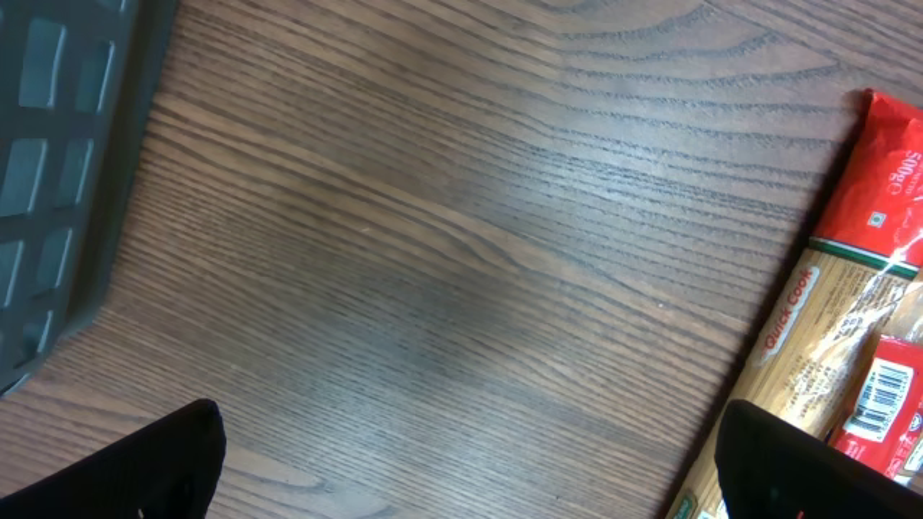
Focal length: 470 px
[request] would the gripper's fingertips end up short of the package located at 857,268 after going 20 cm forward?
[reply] no
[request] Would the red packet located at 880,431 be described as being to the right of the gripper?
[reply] yes
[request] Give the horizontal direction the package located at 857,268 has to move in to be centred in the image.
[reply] left
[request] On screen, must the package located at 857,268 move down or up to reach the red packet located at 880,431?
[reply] down
